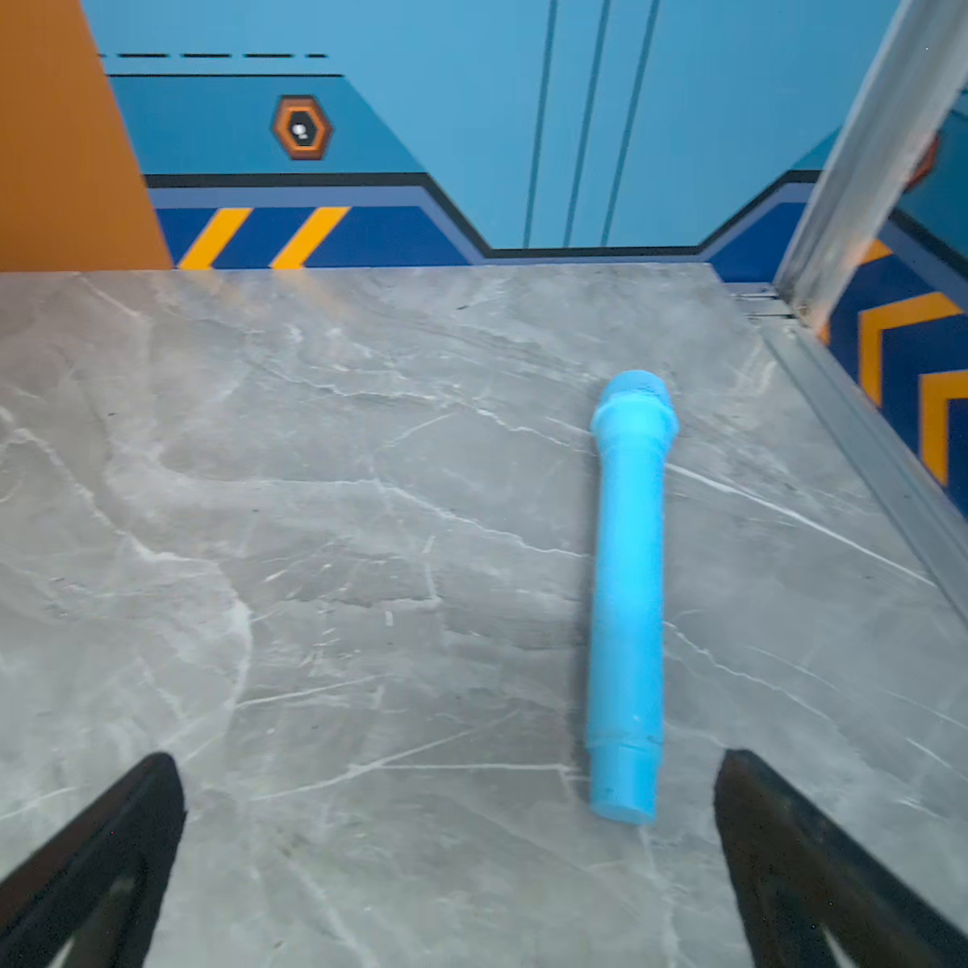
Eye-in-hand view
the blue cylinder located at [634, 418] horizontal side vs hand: right
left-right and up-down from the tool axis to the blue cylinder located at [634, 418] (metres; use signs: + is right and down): 0.112, 0.029
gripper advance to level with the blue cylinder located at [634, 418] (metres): 0.230
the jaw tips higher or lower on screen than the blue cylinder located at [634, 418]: lower
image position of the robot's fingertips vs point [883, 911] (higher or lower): higher
